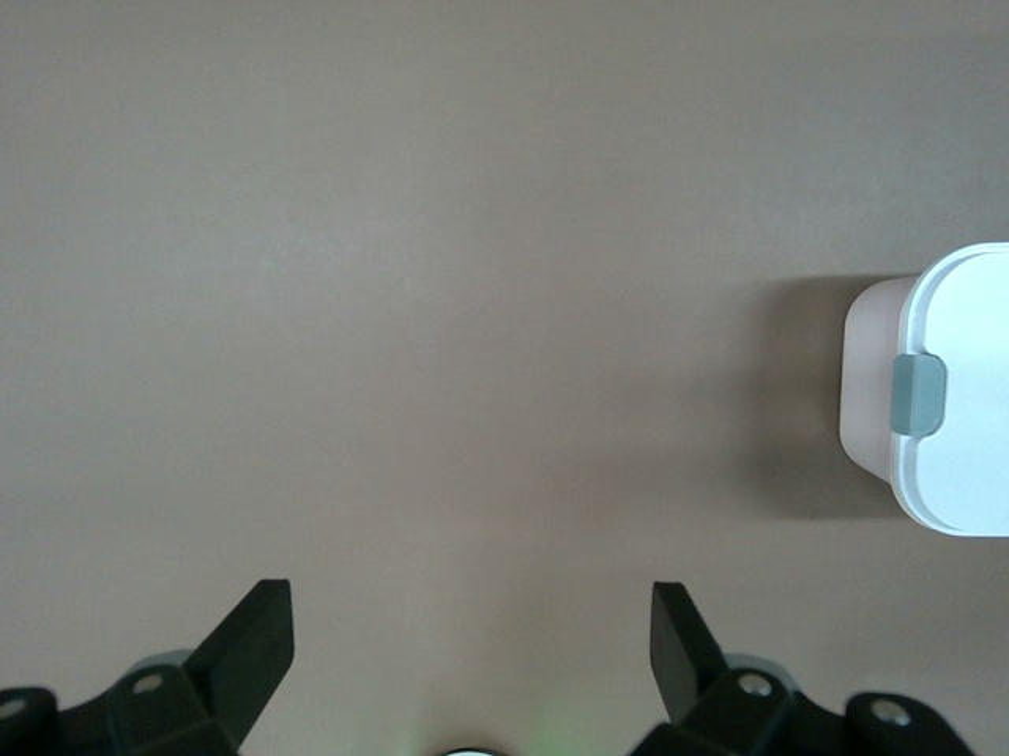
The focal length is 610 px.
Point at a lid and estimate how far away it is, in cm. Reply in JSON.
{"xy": [951, 370], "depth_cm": 48.2}
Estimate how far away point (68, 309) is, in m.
0.623
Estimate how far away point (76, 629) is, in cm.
66.8
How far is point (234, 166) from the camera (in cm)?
60.7
